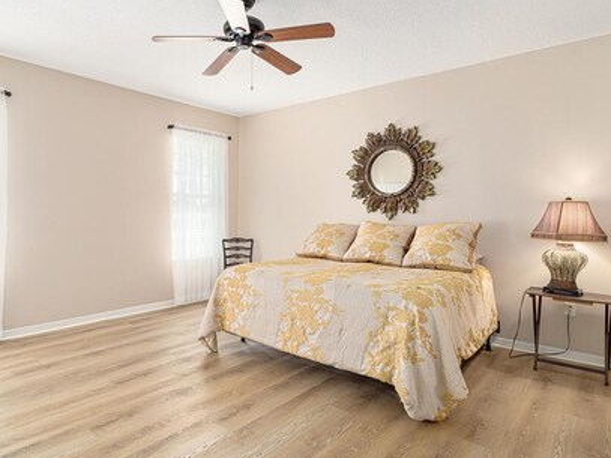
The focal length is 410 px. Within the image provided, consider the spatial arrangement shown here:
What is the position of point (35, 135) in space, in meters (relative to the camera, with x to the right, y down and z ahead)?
(-2.64, -0.91, 3.59)

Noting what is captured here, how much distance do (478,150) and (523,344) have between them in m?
1.81

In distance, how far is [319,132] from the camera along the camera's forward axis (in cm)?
518

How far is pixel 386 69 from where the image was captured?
4230 mm

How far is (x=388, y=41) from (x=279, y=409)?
2.99 meters

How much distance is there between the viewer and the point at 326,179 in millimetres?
5133

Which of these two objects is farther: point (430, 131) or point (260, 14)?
point (430, 131)

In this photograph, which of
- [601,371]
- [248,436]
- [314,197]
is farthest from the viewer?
[314,197]

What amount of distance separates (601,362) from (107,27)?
4.73 metres

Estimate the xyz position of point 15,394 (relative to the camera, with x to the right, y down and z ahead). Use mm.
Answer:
(-1886, 1079, 2398)

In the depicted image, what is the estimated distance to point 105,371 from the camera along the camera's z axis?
2.85 metres

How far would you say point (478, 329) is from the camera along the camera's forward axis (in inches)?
132

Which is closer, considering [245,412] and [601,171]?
[245,412]

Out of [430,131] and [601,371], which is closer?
[601,371]

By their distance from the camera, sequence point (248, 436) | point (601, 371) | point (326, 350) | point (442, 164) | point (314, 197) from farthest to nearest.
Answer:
point (314, 197)
point (442, 164)
point (601, 371)
point (326, 350)
point (248, 436)

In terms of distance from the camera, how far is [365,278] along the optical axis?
10.3 feet

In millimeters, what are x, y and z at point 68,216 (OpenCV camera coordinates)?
(-2463, -123, 3879)

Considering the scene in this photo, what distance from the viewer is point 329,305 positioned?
2.92 meters

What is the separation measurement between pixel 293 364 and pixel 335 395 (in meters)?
0.59

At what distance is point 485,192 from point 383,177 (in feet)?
3.33

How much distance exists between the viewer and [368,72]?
4.29 m

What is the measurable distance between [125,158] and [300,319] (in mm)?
2848

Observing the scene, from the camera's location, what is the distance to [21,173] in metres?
3.49
